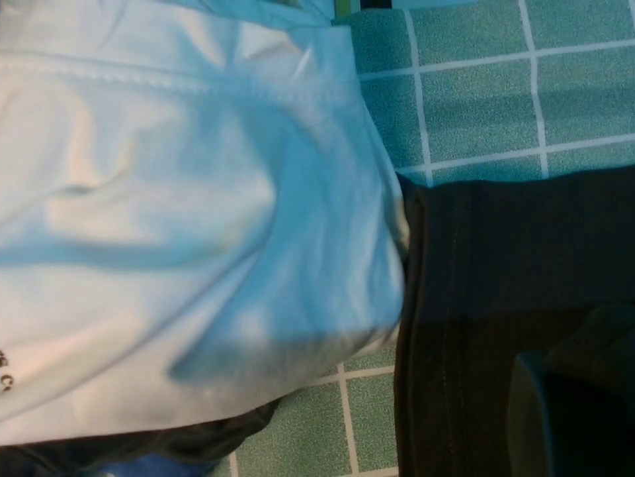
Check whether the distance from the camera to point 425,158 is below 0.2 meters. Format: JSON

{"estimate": false}

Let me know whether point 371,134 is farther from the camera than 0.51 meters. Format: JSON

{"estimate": false}

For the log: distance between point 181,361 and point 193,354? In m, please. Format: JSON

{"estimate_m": 0.004}

